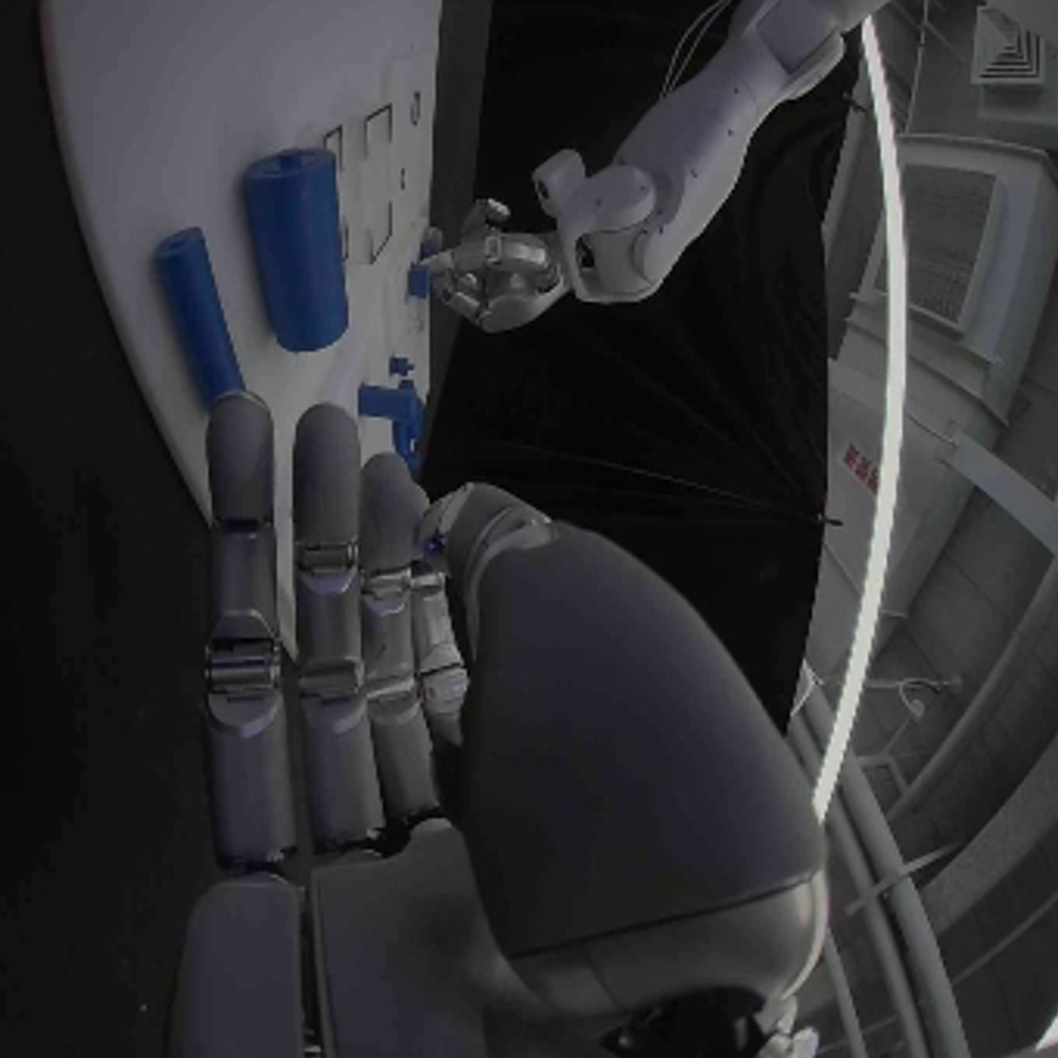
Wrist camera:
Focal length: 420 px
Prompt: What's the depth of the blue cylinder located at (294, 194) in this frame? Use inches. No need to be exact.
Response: Approximately 4 inches.

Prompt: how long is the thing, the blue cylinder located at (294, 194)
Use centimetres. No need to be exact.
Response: That's around 6 centimetres.

